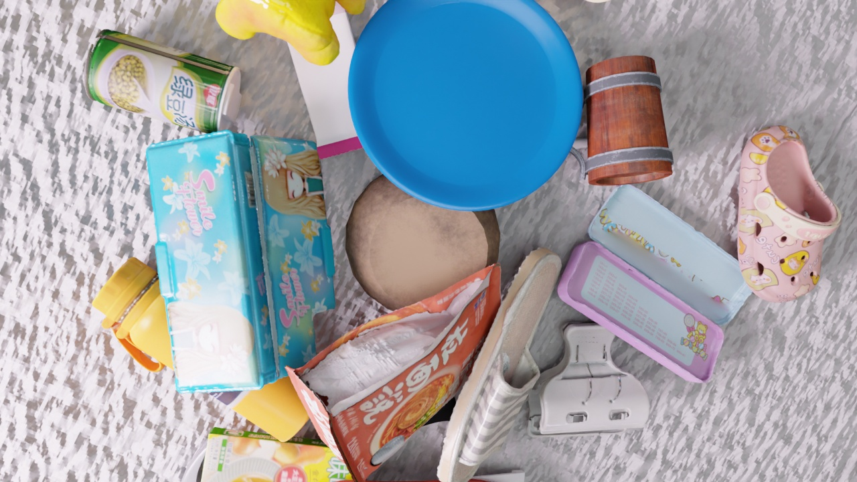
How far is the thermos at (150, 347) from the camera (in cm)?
61.8
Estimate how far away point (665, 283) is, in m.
0.66
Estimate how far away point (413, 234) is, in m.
0.59
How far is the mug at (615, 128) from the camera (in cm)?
60.9
